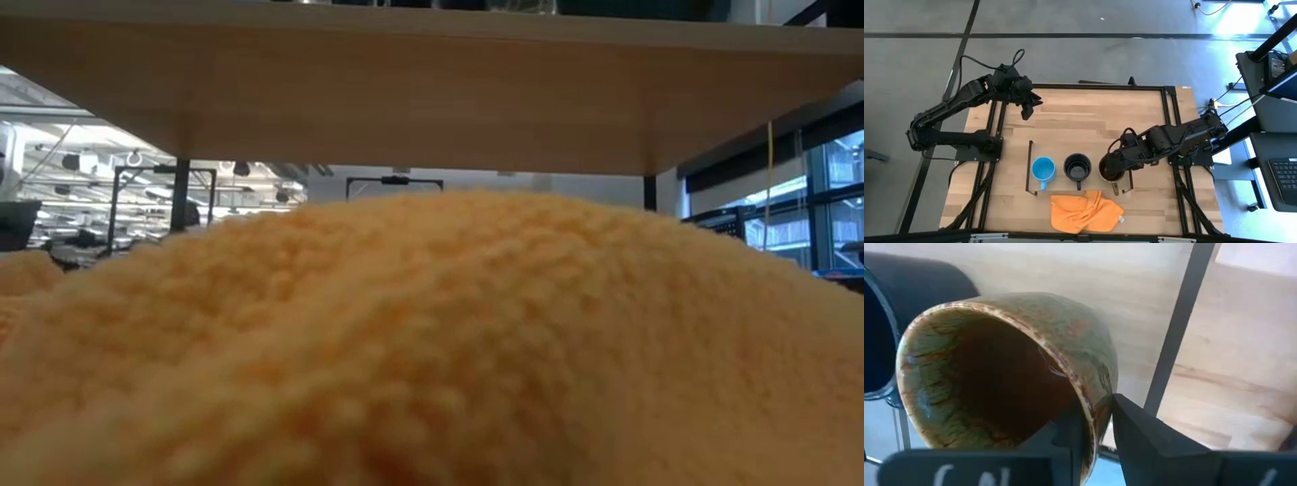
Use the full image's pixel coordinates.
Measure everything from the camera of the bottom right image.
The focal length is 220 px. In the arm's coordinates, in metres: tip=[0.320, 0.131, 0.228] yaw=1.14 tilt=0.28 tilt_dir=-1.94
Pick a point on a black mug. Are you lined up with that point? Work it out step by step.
Black mug: pixel (905, 303)
Spot straight below the gripper: (1122, 349)
Offset right in the image ≈ -0.125 m
Offset up in the image ≈ 0.043 m
Image right, in the arm's axes = (cos(yaw), sin(yaw)) = (cos(1.14), sin(1.14)) = (0.418, 0.909)
Image up, in the arm's axes = (-sin(yaw), cos(yaw)) = (-0.909, 0.418)
Move = offset right · image right + offset up · image up = -0.125 · (0.418, 0.909) + 0.043 · (-0.909, 0.418) = (-0.091, -0.096) m
New position = tip + move = (0.320, 0.131) + (-0.091, -0.096) = (0.229, 0.035) m
Length of the move = √((-0.091)² + (-0.096)²) = 0.132 m
Lined up (within 0.02 m)? 0.132 ≥ 0.02, so no
